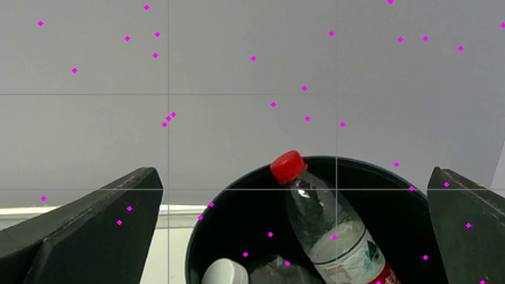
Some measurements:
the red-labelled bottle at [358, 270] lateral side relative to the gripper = Right.
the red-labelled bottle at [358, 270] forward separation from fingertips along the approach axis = 0.078 metres.
